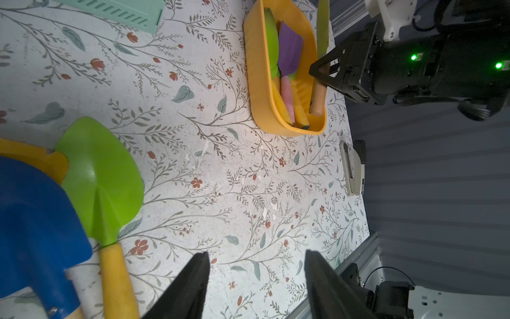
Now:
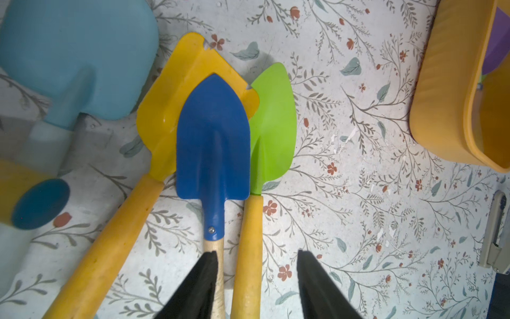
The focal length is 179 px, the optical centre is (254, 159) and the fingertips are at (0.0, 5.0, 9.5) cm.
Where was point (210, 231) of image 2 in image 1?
[52, 312]
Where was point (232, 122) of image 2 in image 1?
[36, 195]
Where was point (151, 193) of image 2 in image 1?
out of view
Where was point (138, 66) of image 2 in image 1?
out of view
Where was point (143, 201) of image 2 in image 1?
out of view
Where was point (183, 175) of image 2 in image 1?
out of view
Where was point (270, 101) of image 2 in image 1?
[83, 155]
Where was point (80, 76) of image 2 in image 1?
out of view
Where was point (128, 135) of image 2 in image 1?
out of view
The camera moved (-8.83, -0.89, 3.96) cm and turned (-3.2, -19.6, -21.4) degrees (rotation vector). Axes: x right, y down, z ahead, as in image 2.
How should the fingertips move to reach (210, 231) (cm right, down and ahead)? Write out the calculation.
In image 1: (52, 312)
Lens distortion: small
Without the rotation = (52, 312) rotated by (3.2, 19.6, 21.4) degrees = (133, 209)
Parallax in x = 133 - 210 = -77 px
Pixels from centre = 133 - 254 = -121 px
Depth = (focal length * move right - pixels from centre * move ahead) / parallax = (179 * (-8.83) - (-121) * 3.96) / (-77) = (-1580.57 - (-479.16)) / (-77) = -1101.41 / (-77) = 14.3 cm
Right of the camera: about -3.5 cm
Down from the camera: about 5.4 cm
From the fingertips = (right, down, depth) - fingertips = (-3.5, 5.4, 14.3) - (0.0, 5.0, 9.5) = (-3.5, 0.4, 4.8) cm
Would closing now pinch that exact spot? no
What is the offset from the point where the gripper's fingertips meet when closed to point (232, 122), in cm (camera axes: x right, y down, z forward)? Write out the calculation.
In image 1: (36, 195)
Lens distortion: small
Without the rotation = (36, 195) rotated by (3.2, 19.6, 21.4) degrees = (148, 126)
Parallax in x = 148 - 232 = -84 px
Pixels from centre = 148 - 254 = -106 px
Depth = (focal length * move right - pixels from centre * move ahead) / parallax = (179 * (-8.83) - (-106) * 3.96) / (-84) = (-1580.57 - (-419.76)) / (-84) = -1160.81 / (-84) = 13.8 cm
Right of the camera: about -1.7 cm
Down from the camera: about -2.6 cm
From the fingertips = (right, down, depth) - fingertips = (-1.7, -2.6, 13.8) - (0.0, 5.0, 9.5) = (-1.7, -7.6, 4.3) cm
Would closing now pinch that exact spot? no
